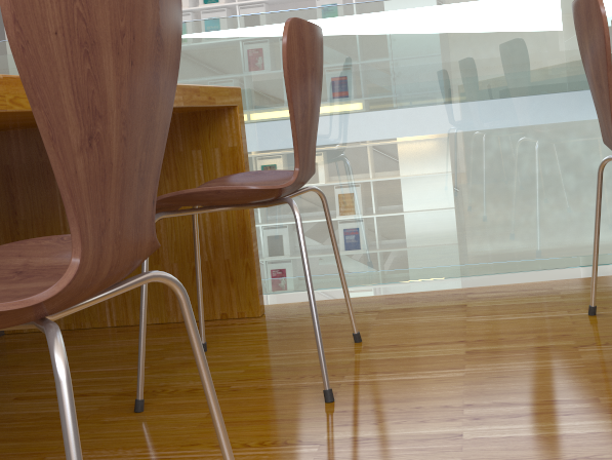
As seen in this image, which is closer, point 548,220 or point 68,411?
point 68,411

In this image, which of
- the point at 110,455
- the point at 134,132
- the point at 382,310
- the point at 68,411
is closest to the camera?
the point at 68,411

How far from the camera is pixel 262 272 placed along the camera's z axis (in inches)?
99.7

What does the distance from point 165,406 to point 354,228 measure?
0.91 meters

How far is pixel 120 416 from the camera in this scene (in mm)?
1707

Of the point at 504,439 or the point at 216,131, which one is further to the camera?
the point at 216,131

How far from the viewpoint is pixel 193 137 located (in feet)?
7.80

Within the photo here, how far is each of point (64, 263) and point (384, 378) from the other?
34.4 inches

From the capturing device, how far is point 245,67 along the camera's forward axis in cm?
246

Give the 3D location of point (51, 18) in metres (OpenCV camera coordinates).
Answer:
(-0.19, -0.16, 0.69)

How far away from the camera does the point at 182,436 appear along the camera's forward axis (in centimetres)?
156

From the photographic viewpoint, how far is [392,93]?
95.7 inches

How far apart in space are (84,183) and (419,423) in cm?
88

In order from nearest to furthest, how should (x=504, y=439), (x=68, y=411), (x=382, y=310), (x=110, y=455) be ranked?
(x=68, y=411) → (x=504, y=439) → (x=110, y=455) → (x=382, y=310)

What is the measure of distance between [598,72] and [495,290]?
2.85 feet

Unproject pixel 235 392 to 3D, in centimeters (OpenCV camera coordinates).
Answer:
(-14, 31, 177)

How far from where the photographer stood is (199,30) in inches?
96.8

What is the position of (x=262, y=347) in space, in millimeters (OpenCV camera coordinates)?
(-97, 267, 2096)

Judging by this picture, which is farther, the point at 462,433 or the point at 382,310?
the point at 382,310

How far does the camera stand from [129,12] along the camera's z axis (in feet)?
2.67

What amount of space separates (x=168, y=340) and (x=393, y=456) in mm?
1021

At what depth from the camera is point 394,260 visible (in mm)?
2491

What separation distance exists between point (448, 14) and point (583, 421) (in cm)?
131
